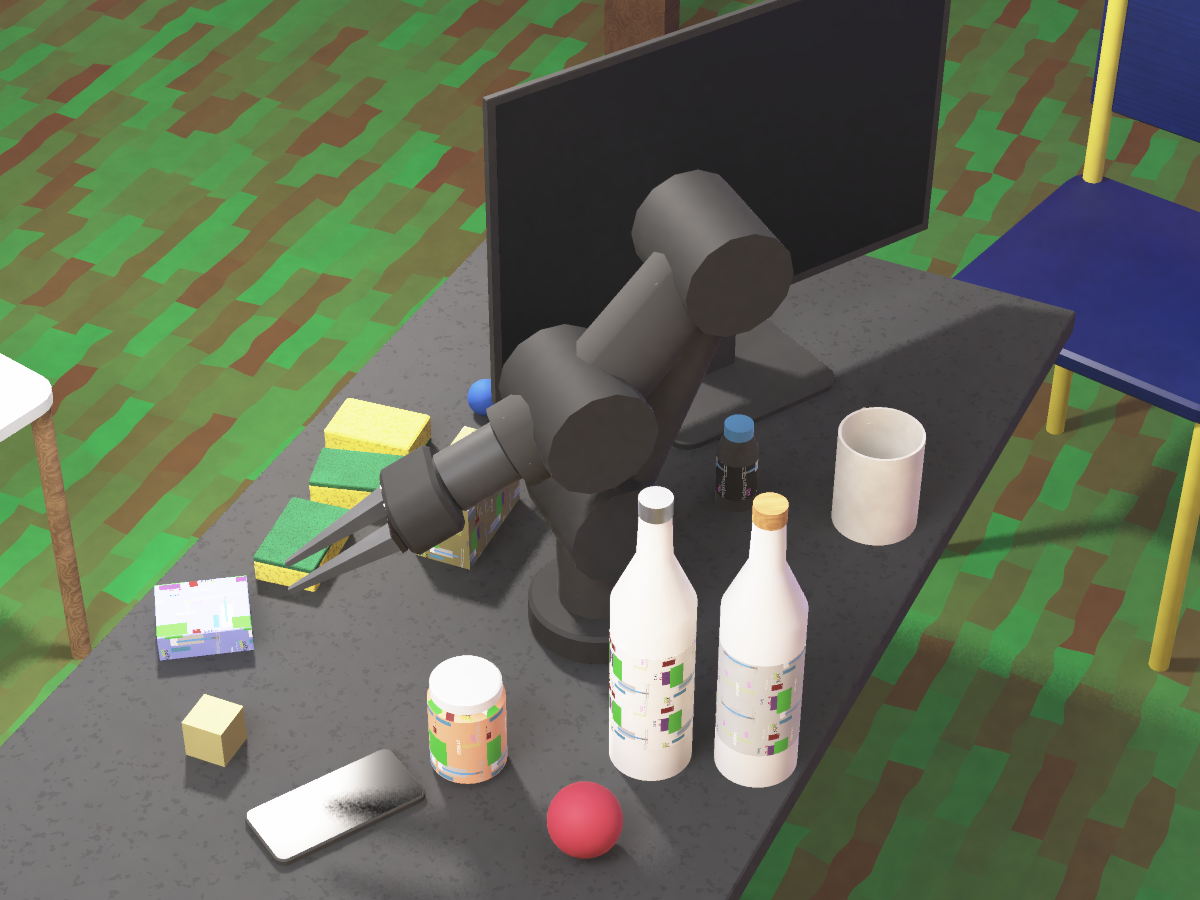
[request] Farther one, the bottle near <761, 658> or the surface at <276, 527>?
[reply] The surface at <276, 527> lies farther out.
[request] Farther one, the block near <214, 730> or the surface at <858, 161>?
[reply] The surface at <858, 161> lies farther out.
[request] Farther one, the sponge near <292, 537> or the surface at <885, 251>?
[reply] The surface at <885, 251> lies farther out.
[request] Farther one, the surface at <809, 450> or the surface at <578, 361>?
[reply] The surface at <809, 450> lies farther out.
